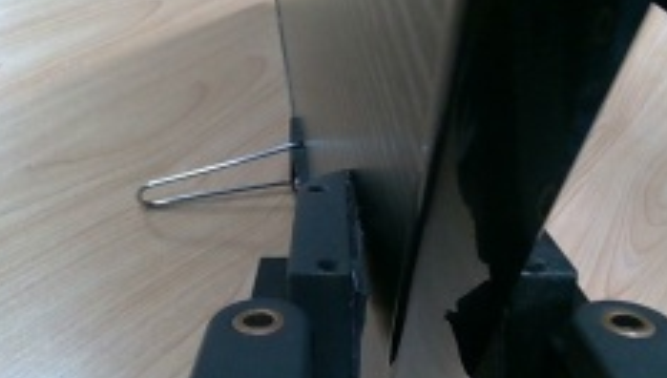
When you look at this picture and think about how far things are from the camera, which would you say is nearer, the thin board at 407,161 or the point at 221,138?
the thin board at 407,161
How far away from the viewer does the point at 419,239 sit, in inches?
2.8 inches
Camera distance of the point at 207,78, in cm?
32.2 centimetres
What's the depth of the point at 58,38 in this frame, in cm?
30.8 centimetres
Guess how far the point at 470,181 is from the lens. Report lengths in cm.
6.4 centimetres
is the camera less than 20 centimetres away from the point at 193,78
no
